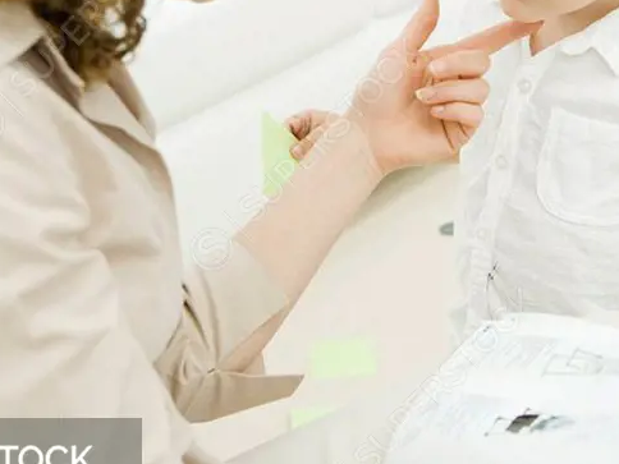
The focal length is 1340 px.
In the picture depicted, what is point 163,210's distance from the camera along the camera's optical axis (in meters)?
1.00

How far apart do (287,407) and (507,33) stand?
910 mm

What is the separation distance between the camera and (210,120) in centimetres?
207

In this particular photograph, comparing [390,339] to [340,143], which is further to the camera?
[390,339]

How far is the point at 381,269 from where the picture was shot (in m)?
2.26

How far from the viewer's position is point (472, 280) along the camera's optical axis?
4.53 ft

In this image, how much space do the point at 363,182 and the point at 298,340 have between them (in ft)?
3.08

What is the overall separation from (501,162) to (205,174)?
818 mm

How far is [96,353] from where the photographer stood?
0.84 meters

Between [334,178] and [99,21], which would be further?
[334,178]

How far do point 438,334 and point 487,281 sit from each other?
29.7 inches

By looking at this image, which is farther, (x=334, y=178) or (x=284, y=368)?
(x=284, y=368)

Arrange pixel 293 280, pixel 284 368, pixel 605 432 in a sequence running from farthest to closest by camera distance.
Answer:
pixel 284 368 > pixel 293 280 > pixel 605 432

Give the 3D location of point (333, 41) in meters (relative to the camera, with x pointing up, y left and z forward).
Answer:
(0.32, -0.04, 2.21)

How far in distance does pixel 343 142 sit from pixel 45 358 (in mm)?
487

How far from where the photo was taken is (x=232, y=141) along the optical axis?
2.08m

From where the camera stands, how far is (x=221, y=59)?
6.76ft

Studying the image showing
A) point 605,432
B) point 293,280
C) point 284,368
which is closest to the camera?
point 605,432

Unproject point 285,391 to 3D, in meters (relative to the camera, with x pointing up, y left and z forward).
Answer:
(-0.14, 0.02, 1.21)

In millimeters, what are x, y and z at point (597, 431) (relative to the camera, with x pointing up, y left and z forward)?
(-125, -181, 831)

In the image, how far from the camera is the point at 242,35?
2.07 m

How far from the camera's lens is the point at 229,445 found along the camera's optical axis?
6.46ft

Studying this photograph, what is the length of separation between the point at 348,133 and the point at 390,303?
3.21ft
